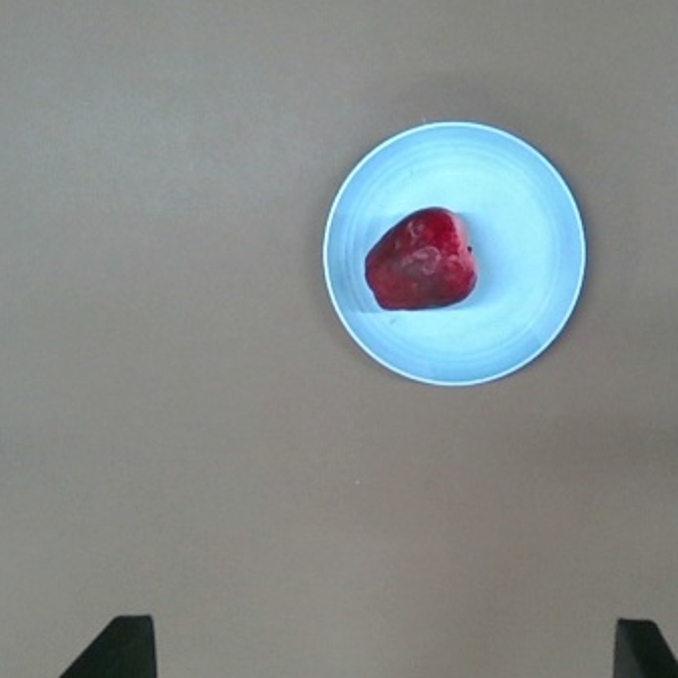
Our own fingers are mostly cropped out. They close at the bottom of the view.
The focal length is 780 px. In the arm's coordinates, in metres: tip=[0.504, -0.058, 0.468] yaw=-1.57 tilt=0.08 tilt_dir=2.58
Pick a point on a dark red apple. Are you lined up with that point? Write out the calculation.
Dark red apple: at (420, 267)
Spot straight below the gripper: (445, 360)
Gap right in the image ≈ -0.014 m
Gap up in the image ≈ 0.074 m
Image right, in the arm's axes = (cos(yaw), sin(yaw)) = (cos(-1.57), sin(-1.57)) = (0.001, -1.000)
Image up, in the arm's axes = (-sin(yaw), cos(yaw)) = (1.000, 0.001)
Move = gap right × image right + gap up × image up = -0.014 × (0.001, -1.000) + 0.074 × (1.000, 0.001) = (0.074, 0.014) m
New position = tip + move = (0.504, -0.058) + (0.074, 0.014) = (0.578, -0.044) m
Length of the move = √(0.074² + 0.014²) = 0.075 m
Lined up (within 0.02 m)? 0.075 ≥ 0.02, so no
